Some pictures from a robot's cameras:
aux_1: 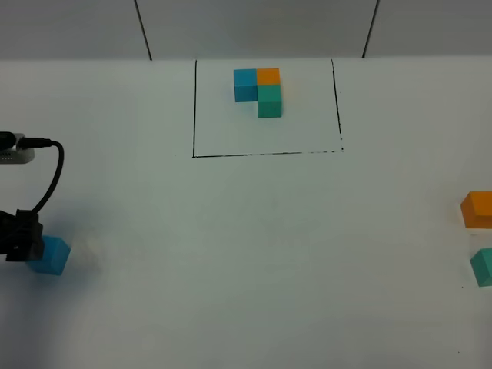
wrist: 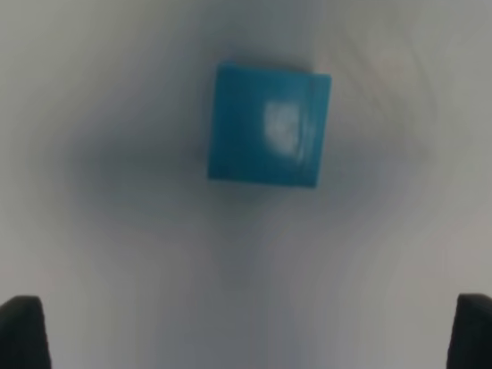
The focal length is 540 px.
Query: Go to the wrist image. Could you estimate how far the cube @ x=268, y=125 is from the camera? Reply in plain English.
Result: Along the camera's viewing axis, the cube @ x=268, y=125 is 7.6 in out.
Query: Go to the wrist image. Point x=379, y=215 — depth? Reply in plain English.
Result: Point x=379, y=215 sits 9.5 in from the camera.
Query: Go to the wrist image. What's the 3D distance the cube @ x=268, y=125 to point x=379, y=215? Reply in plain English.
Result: Measured point to point, the cube @ x=268, y=125 and point x=379, y=215 are 3.1 in apart.
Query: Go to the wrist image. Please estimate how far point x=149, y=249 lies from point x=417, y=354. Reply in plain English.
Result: The distance of point x=149, y=249 from point x=417, y=354 is about 5.2 in.
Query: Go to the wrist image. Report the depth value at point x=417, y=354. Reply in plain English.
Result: Point x=417, y=354 appears at a camera distance of 10.0 in.
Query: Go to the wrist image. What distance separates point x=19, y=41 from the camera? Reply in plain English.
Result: Along the camera's viewing axis, point x=19, y=41 is 8.7 in out.
